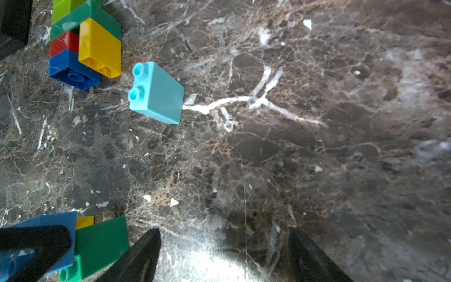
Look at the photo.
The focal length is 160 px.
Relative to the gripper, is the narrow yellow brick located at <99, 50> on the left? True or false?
True

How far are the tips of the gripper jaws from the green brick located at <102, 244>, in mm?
The green brick located at <102, 244> sits 103 mm from the gripper's fingertips.

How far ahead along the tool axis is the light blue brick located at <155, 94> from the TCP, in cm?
Depth-wise, along the approach, the light blue brick located at <155, 94> lies in front of the fingers by 5 cm.

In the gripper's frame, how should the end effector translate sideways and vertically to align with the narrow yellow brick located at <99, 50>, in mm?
To center the narrow yellow brick located at <99, 50> on the tool axis, the gripper moves 122 mm left and 96 mm up.

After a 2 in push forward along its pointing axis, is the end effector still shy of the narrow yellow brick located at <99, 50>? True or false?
True

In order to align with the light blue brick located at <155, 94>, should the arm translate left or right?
The light blue brick located at <155, 94> lies to the gripper's left.

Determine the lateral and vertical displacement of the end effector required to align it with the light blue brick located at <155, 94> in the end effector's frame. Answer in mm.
The sideways and vertical offset from the gripper's axis to the light blue brick located at <155, 94> is 48 mm left and 67 mm up.

